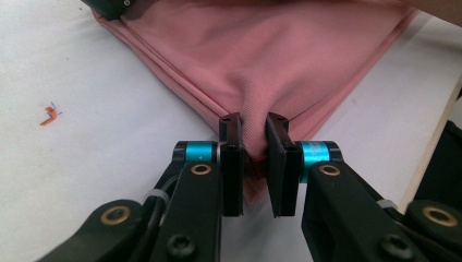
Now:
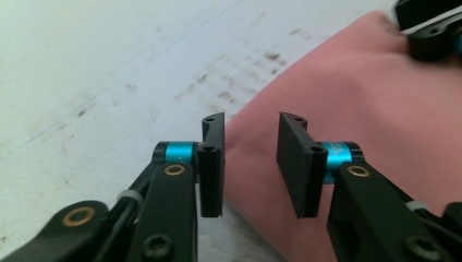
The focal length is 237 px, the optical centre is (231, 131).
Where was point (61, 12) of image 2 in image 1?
out of view
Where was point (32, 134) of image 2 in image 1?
out of view
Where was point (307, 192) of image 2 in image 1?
on the gripper
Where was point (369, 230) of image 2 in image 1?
on the gripper
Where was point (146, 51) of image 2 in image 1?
out of view
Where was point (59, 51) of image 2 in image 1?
out of view
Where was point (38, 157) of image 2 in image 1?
out of view
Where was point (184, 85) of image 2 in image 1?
out of view
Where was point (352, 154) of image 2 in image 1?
on the gripper
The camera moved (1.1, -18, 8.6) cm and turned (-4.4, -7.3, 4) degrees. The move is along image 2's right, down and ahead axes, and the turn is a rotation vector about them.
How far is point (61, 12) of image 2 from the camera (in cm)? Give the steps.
Match in image 1: out of view, so can't triangulate
Depth by eye: about 19.3 cm
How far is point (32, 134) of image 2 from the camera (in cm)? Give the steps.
Match in image 1: out of view, so can't triangulate
Depth by eye: about 13.5 cm
